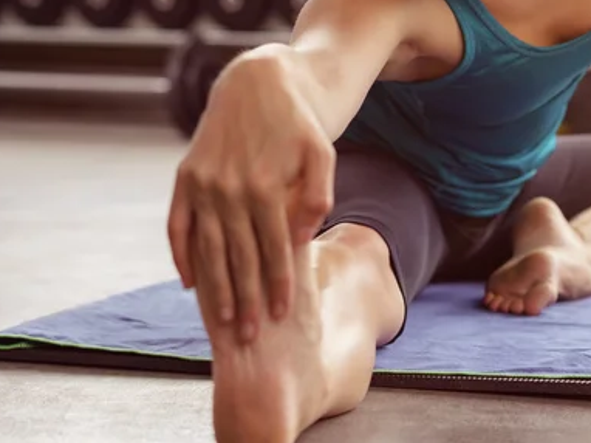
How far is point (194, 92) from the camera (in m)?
4.211
